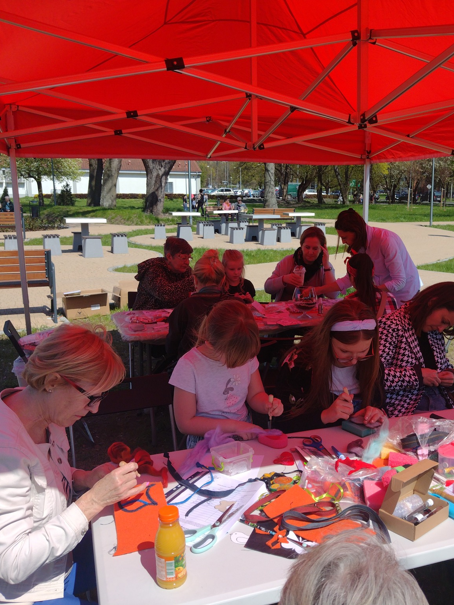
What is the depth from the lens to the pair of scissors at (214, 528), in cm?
170.5
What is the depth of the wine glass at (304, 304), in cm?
558.2
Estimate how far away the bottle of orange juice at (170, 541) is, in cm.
148.8
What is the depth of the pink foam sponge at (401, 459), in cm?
221.1
